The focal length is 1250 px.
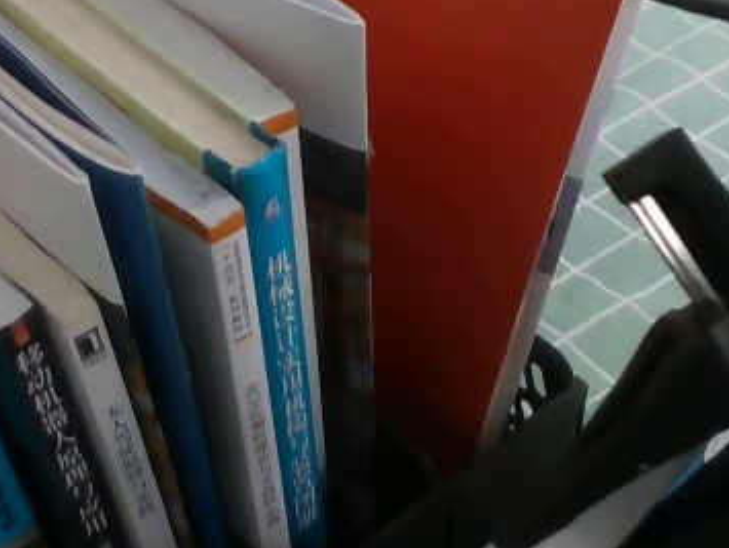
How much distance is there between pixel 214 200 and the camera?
1.228 feet

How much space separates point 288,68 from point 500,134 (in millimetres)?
106

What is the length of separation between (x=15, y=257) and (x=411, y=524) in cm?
20.3

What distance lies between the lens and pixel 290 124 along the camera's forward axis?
0.407 meters

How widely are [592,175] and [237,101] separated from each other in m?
0.459

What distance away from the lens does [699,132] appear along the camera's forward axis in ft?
2.776

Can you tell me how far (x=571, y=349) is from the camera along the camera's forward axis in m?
0.706

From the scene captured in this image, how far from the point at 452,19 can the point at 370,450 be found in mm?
184

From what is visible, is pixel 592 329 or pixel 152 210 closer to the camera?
pixel 152 210

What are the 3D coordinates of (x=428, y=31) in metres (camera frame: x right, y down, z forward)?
(0.025, -0.096, 0.500)

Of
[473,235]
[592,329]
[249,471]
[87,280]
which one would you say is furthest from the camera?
[592,329]

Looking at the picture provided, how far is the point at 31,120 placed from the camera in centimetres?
36.4

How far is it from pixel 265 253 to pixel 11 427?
11.1 cm

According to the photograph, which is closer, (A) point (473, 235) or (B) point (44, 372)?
(B) point (44, 372)

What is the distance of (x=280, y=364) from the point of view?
17.04 inches

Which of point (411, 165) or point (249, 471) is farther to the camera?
point (411, 165)

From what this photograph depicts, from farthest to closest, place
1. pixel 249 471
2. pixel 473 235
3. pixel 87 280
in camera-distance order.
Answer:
pixel 473 235 → pixel 249 471 → pixel 87 280

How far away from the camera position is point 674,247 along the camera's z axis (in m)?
0.340

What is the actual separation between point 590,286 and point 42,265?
42.6 cm

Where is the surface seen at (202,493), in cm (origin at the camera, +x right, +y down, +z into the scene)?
(-5.7, 7.8, 43.8)

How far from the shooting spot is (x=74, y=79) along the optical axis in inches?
16.66

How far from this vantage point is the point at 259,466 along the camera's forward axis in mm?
448

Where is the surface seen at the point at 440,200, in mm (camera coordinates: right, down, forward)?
(32, -31, 527)
